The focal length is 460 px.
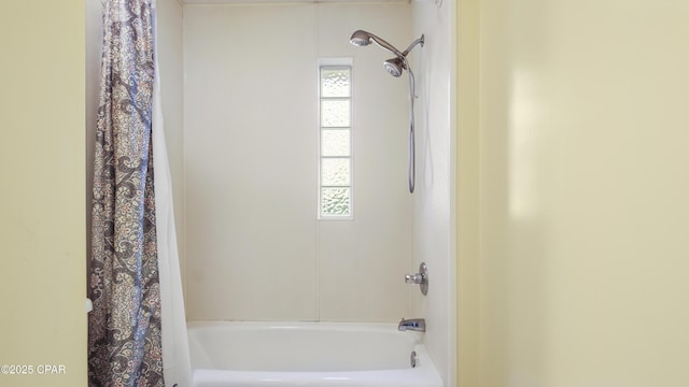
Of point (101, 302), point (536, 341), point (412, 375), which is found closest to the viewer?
point (536, 341)

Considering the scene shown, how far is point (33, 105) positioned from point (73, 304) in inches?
13.9

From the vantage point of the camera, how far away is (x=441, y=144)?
1717mm

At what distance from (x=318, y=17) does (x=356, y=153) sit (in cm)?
79

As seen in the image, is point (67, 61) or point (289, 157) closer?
point (67, 61)

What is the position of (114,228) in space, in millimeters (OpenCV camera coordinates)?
(-726, 111, 1463)

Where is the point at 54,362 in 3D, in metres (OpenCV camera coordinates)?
(-0.47, 0.27, 0.75)

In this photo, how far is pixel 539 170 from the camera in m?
1.08

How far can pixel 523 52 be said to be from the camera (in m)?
1.18

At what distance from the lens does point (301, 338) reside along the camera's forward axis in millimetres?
2545

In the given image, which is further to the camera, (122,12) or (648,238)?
(122,12)

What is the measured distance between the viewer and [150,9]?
1622 mm

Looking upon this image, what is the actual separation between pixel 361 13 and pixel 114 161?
1665 mm

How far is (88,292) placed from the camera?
1.44 meters

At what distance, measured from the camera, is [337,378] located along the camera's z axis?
68.9 inches

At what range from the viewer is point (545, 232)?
1.06 m

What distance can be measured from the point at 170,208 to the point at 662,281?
1.44 metres

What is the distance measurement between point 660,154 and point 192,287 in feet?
8.03

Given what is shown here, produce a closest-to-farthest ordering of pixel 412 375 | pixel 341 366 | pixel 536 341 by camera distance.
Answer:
pixel 536 341, pixel 412 375, pixel 341 366

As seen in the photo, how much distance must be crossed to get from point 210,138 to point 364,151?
2.87ft

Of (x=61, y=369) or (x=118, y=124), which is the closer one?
(x=61, y=369)

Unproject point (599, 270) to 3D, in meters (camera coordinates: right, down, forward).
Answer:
(0.45, 0.14, 0.82)

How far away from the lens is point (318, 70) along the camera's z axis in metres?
2.62
